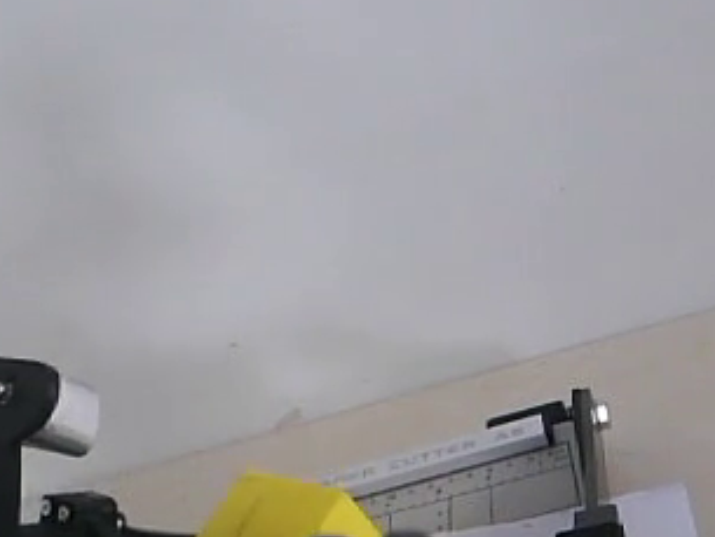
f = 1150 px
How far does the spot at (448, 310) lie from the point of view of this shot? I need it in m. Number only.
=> 0.709
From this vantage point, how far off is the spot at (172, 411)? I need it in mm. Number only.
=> 762
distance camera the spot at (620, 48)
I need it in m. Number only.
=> 0.627
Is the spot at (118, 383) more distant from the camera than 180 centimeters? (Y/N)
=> N.
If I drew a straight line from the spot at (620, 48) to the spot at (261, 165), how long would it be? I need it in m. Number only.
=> 0.212
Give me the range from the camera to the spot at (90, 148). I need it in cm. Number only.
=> 68.2
